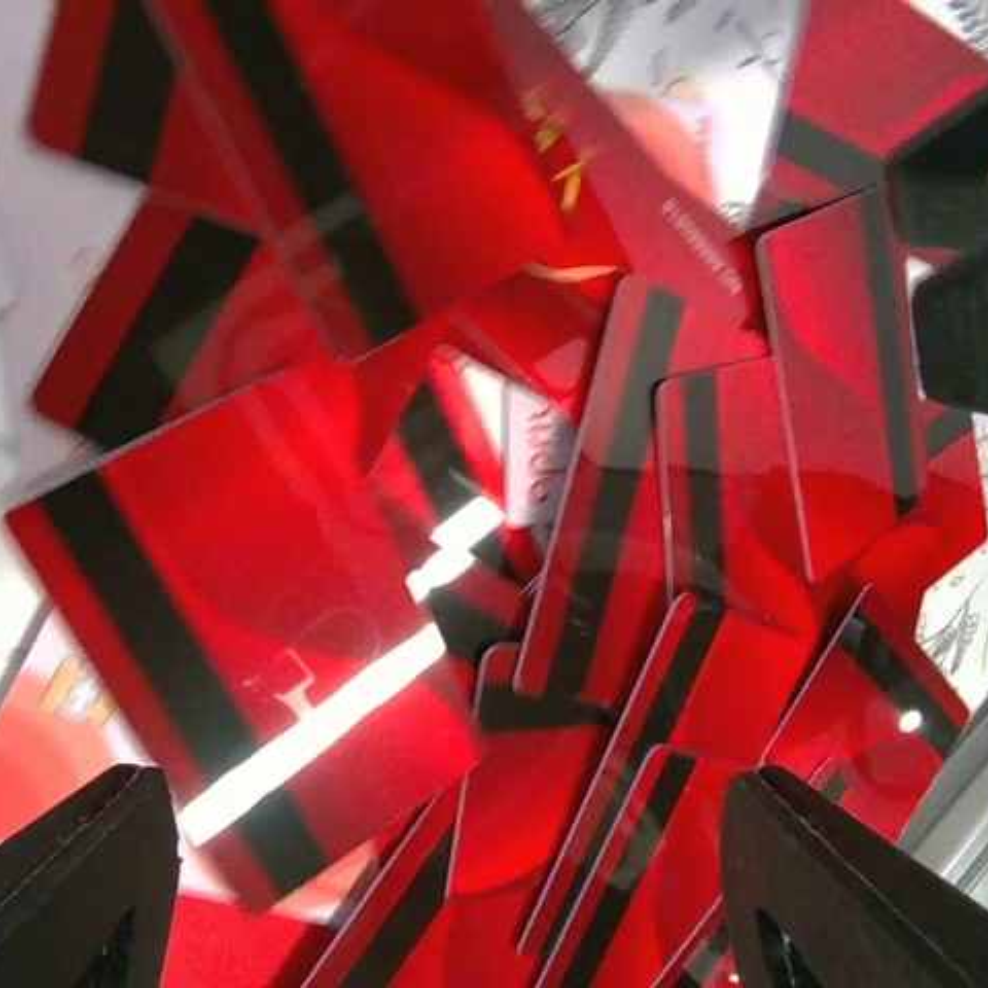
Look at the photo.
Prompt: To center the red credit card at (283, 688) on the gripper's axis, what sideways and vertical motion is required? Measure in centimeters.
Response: 2.9 cm to the left / 2.6 cm down.

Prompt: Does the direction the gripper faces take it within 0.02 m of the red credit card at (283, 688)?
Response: No.

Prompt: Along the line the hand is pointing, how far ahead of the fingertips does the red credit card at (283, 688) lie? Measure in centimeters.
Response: About 5.5 cm.

